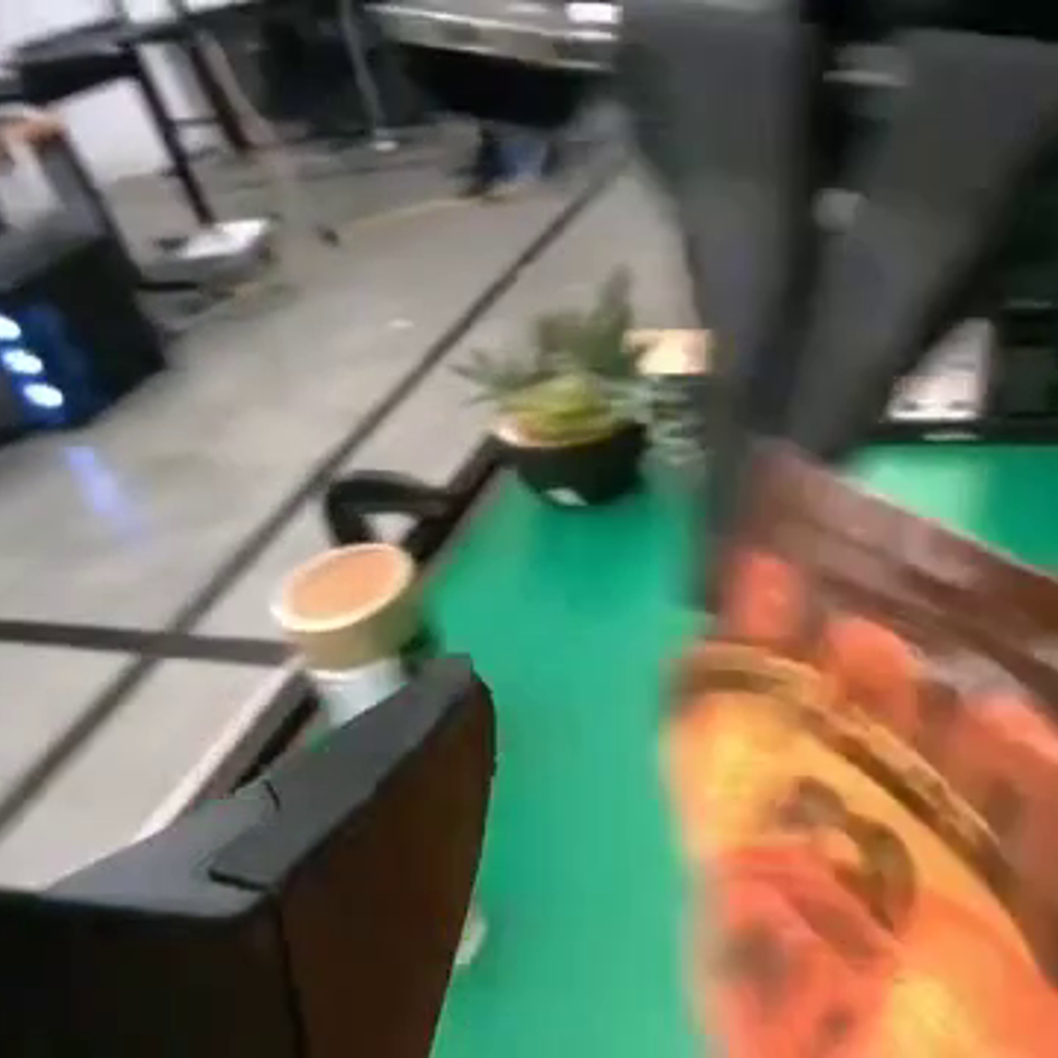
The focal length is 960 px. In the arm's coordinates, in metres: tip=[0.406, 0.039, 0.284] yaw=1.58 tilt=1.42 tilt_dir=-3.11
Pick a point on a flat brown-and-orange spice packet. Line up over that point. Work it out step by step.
Flat brown-and-orange spice packet: at (912, 794)
Going straight down, the gripper lands at: (770, 802)
Gap right in the image: about 0.016 m
Gap up in the image: about -0.009 m
Image right, in the arm's axes = (cos(yaw), sin(yaw)) = (cos(1.58), sin(1.58)) = (-0.009, 1.000)
Image up, in the arm's axes = (-sin(yaw), cos(yaw)) = (-1.000, -0.009)
Move = gap right * image right + gap up * image up = 0.016 * (-0.009, 1.000) + (-0.009) * (-1.000, -0.009) = (0.009, 0.016) m
Goal = tip + move = (0.406, 0.039) + (0.009, 0.016) = (0.415, 0.055) m
Distance to move = sqrt(0.009^2 + 0.016^2) = 0.018 m
Lined up already (within 0.02 m)? 0.018 < 0.02, so yes
